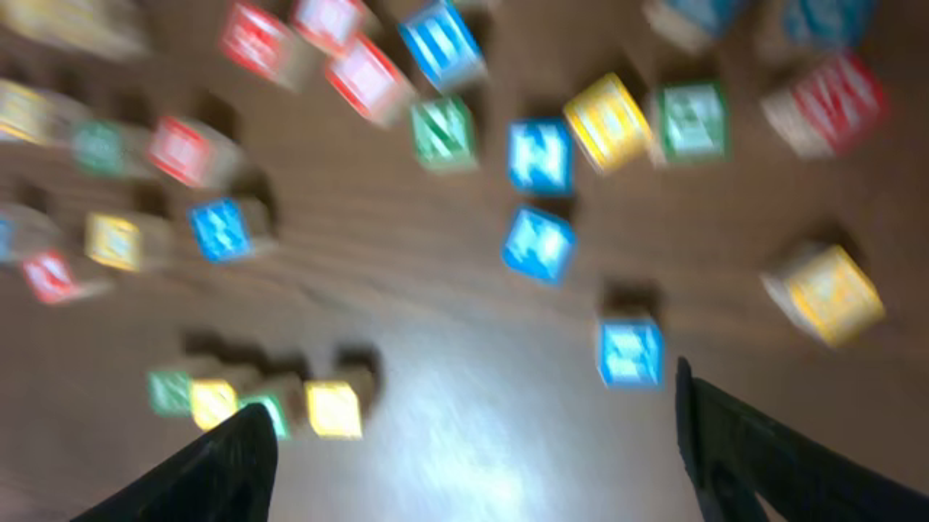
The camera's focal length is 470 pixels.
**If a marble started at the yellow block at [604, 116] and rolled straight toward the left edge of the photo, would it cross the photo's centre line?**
yes

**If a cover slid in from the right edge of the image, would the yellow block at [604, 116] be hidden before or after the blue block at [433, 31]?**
before

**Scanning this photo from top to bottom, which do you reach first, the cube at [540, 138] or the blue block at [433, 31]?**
the blue block

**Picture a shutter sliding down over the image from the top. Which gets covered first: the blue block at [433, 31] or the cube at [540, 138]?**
the blue block

